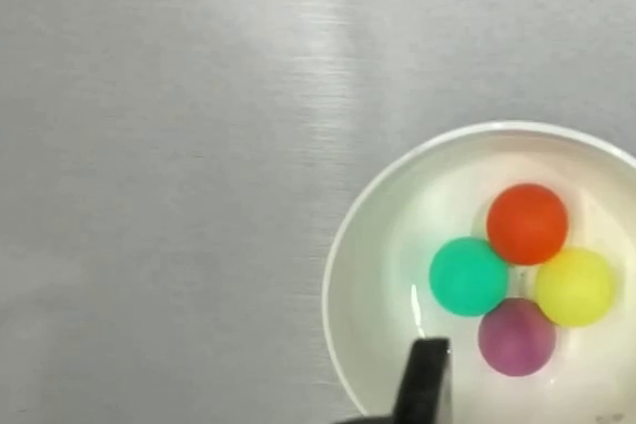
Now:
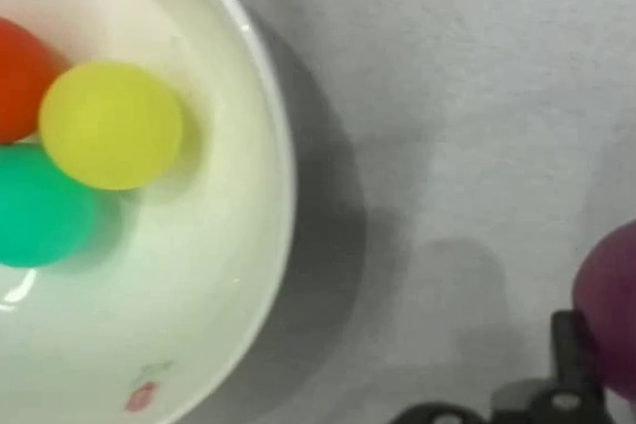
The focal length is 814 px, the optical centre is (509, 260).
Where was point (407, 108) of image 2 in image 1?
out of view
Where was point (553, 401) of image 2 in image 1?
on the gripper
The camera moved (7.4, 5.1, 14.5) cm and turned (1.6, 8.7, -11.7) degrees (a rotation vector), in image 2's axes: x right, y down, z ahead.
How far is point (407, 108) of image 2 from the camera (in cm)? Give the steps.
Match in image 1: out of view, so can't triangulate
Depth ~ 28.4 cm
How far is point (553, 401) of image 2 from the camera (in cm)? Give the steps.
Match in image 1: it moves with the camera, so can't triangulate
Depth ~ 12.7 cm
